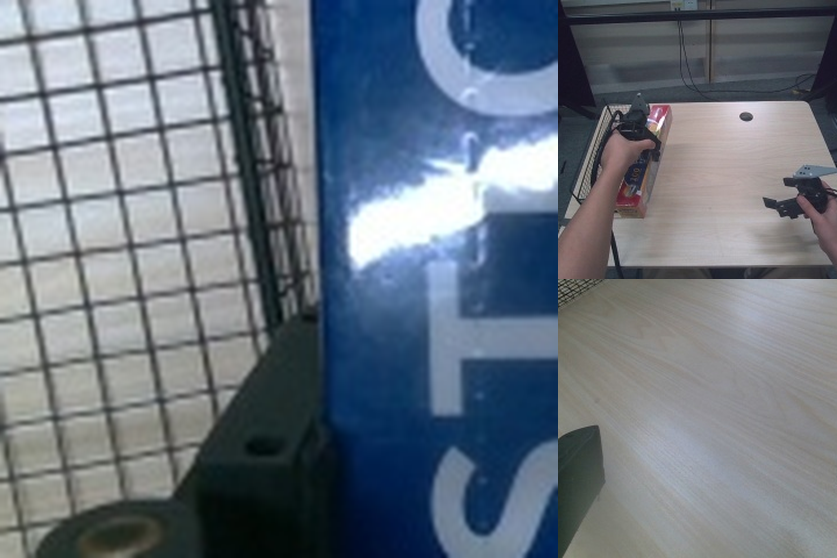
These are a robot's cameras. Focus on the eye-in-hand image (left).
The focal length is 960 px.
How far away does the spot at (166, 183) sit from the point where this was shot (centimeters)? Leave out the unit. 24.8
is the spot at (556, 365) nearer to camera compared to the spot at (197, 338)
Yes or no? Yes
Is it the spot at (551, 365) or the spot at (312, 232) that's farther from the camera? spot at (312, 232)
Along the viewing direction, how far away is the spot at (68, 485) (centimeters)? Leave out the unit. 25.9
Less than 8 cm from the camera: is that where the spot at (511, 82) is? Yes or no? Yes
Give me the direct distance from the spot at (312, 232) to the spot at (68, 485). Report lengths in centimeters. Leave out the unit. 8.8
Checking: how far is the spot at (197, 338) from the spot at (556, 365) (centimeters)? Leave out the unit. 19.2
